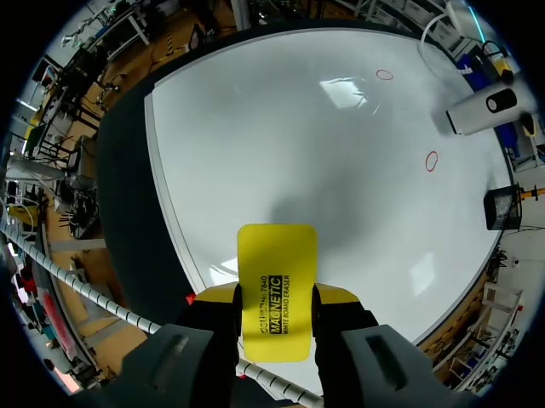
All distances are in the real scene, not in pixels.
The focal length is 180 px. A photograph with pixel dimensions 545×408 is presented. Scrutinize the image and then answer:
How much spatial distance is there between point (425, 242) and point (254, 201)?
0.23 m

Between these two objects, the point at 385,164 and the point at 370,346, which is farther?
the point at 385,164

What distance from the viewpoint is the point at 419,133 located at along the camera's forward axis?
7.34 inches

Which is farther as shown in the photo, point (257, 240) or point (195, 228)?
point (195, 228)

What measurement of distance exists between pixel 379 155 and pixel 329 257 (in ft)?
0.44

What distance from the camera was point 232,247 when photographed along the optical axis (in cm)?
17.9

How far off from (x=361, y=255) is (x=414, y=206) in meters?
0.10

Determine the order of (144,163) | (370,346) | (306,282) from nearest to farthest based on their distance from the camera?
(370,346) → (306,282) → (144,163)

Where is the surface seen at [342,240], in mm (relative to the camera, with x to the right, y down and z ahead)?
(69, 34, 177)

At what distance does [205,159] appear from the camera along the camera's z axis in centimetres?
18.8

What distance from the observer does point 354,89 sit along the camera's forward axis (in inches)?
7.61

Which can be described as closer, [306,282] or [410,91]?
[306,282]

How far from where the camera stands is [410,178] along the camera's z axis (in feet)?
0.59

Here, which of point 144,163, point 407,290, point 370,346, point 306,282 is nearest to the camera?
point 370,346

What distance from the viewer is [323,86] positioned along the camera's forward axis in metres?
0.19

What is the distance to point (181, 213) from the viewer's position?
0.18 meters

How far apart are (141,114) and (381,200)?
0.37m

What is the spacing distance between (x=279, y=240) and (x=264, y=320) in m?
0.05

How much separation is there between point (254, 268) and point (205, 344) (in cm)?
5.8

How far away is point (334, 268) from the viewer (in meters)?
0.17

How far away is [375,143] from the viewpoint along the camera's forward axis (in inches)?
7.31

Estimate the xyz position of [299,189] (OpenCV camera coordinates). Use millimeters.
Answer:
(23, -19, 183)

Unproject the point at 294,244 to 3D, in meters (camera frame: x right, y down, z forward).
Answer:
(0.010, 0.021, 0.103)
